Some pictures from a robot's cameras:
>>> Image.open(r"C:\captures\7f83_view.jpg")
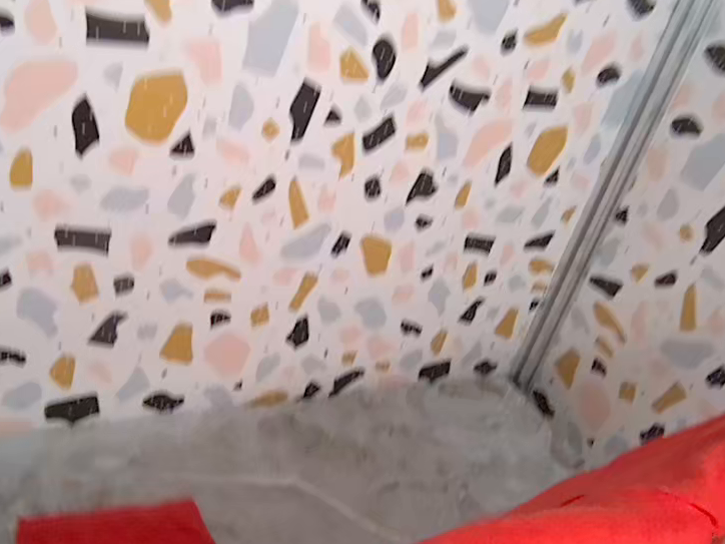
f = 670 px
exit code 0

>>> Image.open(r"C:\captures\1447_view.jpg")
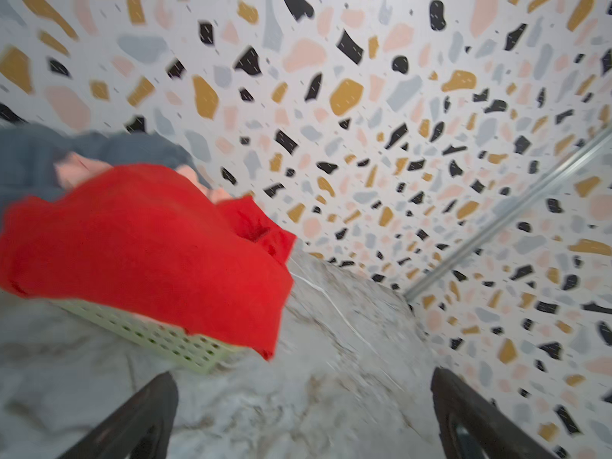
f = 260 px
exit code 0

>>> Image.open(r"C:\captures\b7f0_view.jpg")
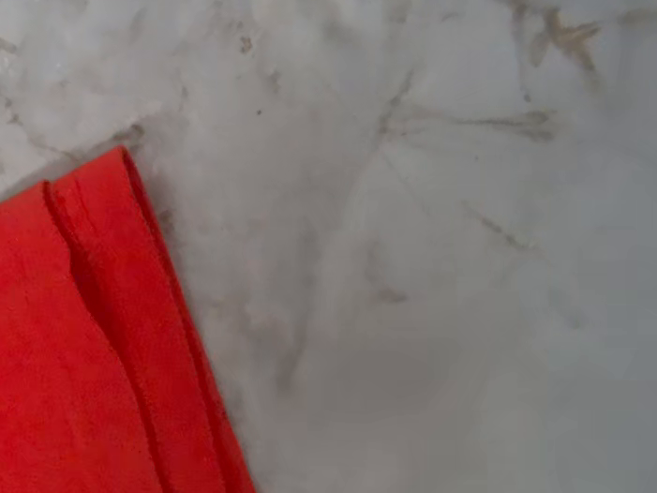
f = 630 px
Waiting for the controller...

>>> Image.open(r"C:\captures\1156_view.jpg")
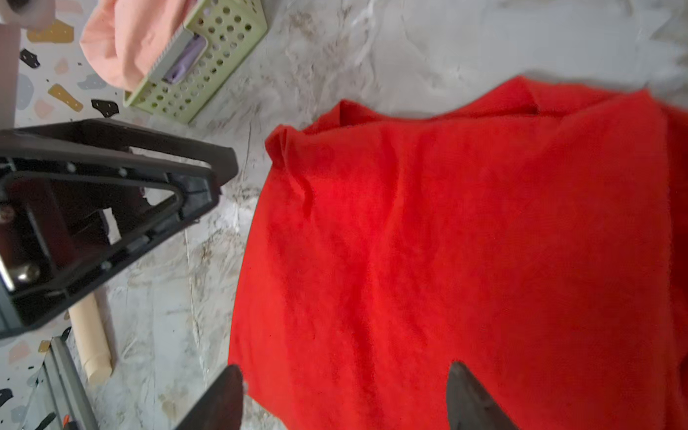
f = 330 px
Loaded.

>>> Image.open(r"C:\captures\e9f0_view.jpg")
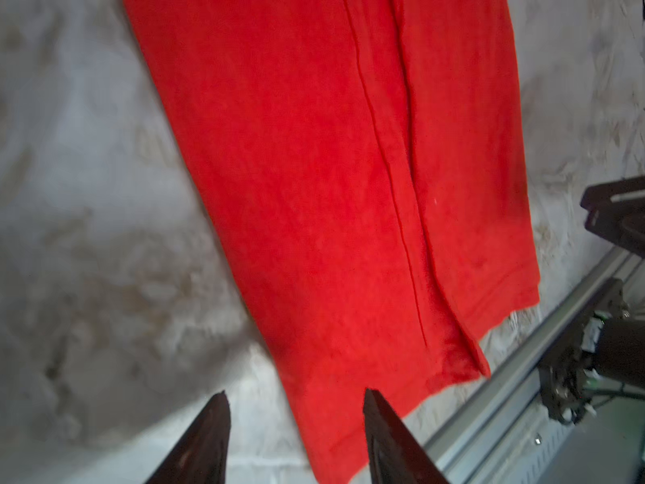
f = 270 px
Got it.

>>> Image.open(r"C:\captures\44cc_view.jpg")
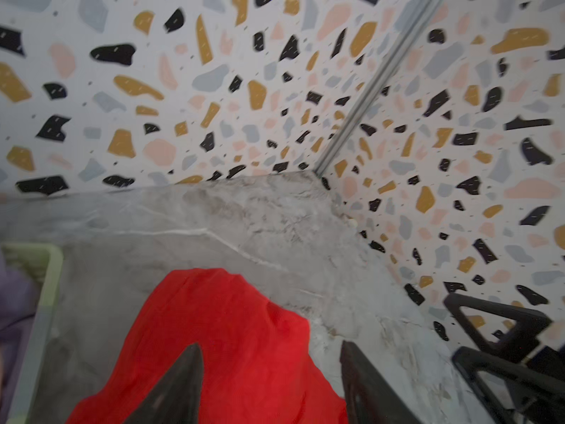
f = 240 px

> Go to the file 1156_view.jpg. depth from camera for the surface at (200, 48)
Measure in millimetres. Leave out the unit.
388
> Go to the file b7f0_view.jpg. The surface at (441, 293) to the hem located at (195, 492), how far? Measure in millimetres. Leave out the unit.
73
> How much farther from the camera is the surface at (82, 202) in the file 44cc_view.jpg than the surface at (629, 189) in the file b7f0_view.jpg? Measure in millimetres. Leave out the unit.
206
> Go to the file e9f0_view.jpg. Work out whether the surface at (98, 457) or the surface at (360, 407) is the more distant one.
surface at (360, 407)
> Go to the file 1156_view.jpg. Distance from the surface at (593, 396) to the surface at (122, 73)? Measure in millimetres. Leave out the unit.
494
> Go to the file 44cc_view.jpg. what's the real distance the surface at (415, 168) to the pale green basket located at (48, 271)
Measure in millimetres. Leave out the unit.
724
